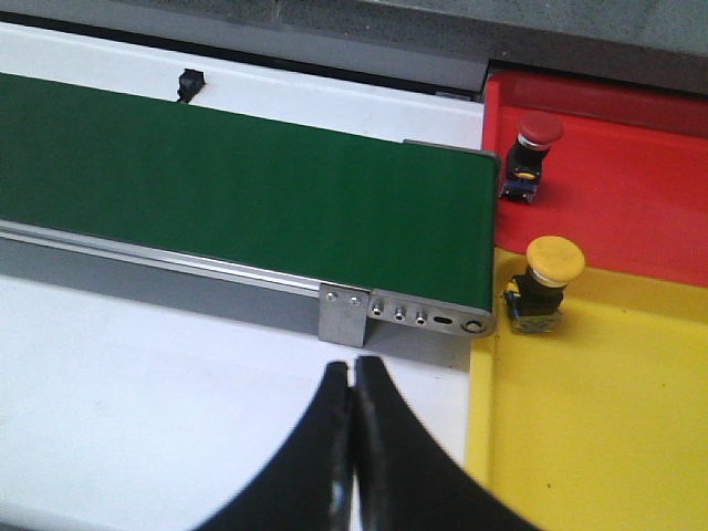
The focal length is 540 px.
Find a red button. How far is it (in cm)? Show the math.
Location: (539, 126)
Endpoints: (519, 127), (562, 127)
Span in pixels = 562 - 519 = 43 px
True span ≈ 3.5 cm
Distance from the camera = focal length * true span / span in pixels = 540 * 3.5 / 43 = 44.0 cm
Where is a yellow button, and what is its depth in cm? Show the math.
Location: (556, 260)
Endpoints: (544, 237), (568, 281)
Span in pixels = sqrt((568 - 544)^2 + (281 - 237)^2) = 50 px
True span ≈ 3.5 cm
Distance from the camera = focal length * true span / span in pixels = 540 * 3.5 / 50 = 37.8 cm
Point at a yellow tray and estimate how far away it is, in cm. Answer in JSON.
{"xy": [589, 434], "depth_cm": 36.3}
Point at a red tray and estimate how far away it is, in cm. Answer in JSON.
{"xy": [623, 190], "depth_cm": 51.5}
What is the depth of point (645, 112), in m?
0.564
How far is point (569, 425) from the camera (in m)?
0.366
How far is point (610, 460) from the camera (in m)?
0.353
